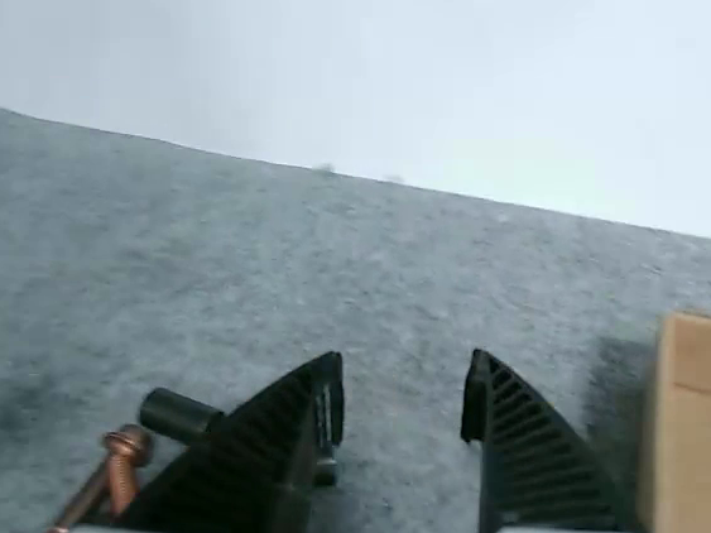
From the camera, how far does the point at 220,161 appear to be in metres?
0.515

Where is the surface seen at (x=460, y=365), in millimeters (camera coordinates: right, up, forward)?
(53, -51, 288)

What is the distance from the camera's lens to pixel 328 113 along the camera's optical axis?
472 mm

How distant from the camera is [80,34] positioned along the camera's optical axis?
536 millimetres

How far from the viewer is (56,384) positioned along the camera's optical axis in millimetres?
284

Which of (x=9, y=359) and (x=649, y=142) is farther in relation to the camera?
(x=649, y=142)

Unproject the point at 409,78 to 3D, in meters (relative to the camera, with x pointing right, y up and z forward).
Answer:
(0.041, 0.143, 0.431)

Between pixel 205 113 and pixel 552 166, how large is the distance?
309mm

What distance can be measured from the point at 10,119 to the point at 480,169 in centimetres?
49.2

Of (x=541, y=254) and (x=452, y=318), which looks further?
(x=541, y=254)

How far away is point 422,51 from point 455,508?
0.319 m

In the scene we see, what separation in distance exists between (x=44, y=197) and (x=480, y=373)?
1.446ft

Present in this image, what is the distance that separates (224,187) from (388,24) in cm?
18.1

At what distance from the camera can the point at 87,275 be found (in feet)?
1.192

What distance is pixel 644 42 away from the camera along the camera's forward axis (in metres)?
0.355

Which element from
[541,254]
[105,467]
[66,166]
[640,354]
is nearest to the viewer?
[105,467]

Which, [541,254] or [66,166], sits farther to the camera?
[66,166]

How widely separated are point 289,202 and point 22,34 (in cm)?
34.4

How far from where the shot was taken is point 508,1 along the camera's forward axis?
376mm

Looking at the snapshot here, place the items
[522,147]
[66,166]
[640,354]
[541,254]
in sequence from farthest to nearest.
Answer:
[66,166] → [522,147] → [541,254] → [640,354]

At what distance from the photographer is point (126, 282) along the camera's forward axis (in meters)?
0.357

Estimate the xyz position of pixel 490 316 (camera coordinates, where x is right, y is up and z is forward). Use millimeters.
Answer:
(77, -29, 322)

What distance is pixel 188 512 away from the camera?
0.258 ft
